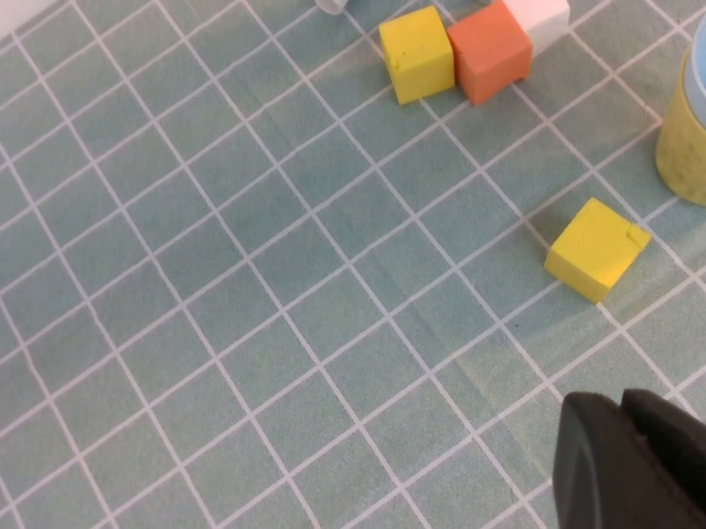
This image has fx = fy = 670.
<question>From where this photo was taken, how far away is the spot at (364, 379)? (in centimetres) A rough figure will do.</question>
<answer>37cm</answer>
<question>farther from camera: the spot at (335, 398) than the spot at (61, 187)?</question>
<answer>no</answer>
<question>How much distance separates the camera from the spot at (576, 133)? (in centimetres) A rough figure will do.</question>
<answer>39cm</answer>
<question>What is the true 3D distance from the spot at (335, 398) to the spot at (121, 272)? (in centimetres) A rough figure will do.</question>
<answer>15cm</answer>
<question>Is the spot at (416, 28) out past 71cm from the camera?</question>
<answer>no</answer>
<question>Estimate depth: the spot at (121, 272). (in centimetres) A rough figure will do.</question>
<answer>41cm</answer>
